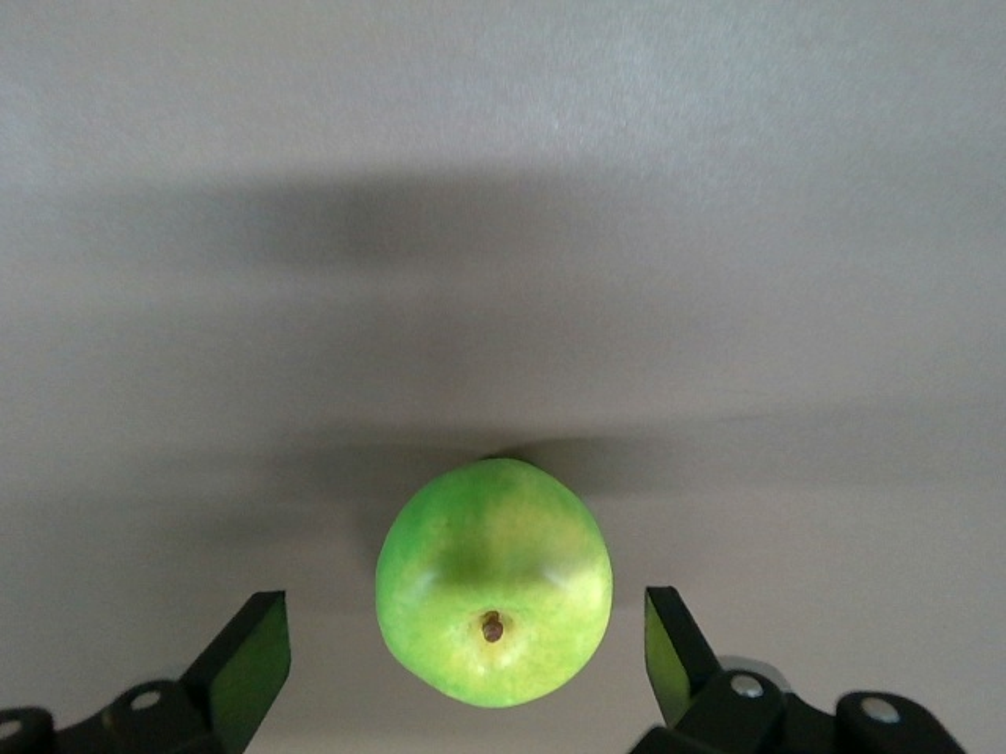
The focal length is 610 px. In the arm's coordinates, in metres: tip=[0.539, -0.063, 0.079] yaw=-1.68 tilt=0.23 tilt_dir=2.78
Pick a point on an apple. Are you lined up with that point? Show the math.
Apple: at (492, 581)
Where the gripper would land: (474, 552)
Offset right in the picture ≈ 0.006 m
Offset up in the picture ≈ -0.008 m
Picture right, in the arm's axes = (cos(yaw), sin(yaw)) = (cos(-1.68), sin(-1.68)) = (-0.109, -0.994)
Picture up, in the arm's axes = (-sin(yaw), cos(yaw)) = (0.994, -0.109)
Move = offset right × picture right + offset up × picture up = 0.006 × (-0.109, -0.994) + (-0.008) × (0.994, -0.109) = (-0.009, -0.005) m
New position = tip + move = (0.539, -0.063) + (-0.009, -0.005) = (0.530, -0.068) m
Length of the move = √((-0.009)² + (-0.005)²) = 0.010 m
Lined up (within 0.02 m)? 0.010 < 0.02, so yes
